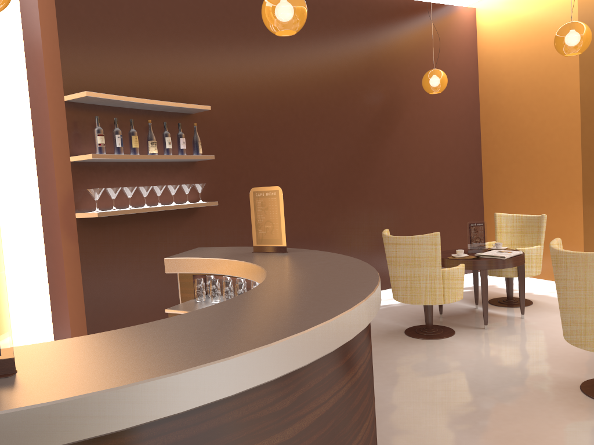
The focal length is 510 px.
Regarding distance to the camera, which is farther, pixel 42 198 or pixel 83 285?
pixel 42 198

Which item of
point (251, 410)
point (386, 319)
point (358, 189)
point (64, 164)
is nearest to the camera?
point (251, 410)

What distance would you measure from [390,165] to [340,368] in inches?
201

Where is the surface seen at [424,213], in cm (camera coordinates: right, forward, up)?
(171, 688, 12)

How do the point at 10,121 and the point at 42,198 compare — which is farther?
the point at 42,198

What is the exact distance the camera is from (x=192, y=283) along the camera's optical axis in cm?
332

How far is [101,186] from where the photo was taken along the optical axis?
4.05 m

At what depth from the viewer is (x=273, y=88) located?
5.54 metres

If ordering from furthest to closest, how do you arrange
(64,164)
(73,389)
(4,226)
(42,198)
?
1. (42,198)
2. (4,226)
3. (64,164)
4. (73,389)

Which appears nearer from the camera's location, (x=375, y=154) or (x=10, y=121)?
(x=10, y=121)

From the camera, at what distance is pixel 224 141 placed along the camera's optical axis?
5106 mm

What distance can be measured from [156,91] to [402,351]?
3136 millimetres

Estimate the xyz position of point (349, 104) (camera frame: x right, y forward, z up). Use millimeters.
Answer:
(633, 6199, 1422)

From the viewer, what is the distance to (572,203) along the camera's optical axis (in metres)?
6.11

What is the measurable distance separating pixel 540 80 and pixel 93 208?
5406 mm

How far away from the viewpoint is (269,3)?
10.6 feet

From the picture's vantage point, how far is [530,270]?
220 inches

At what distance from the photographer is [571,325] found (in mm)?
3335

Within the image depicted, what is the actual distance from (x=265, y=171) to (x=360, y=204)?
1444 millimetres

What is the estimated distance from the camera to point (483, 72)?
714 centimetres

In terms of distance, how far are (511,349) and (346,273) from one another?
2.74 meters

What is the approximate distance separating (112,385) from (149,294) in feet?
11.2

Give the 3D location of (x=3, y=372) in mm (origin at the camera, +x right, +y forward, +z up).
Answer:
(-713, 1249, -364)
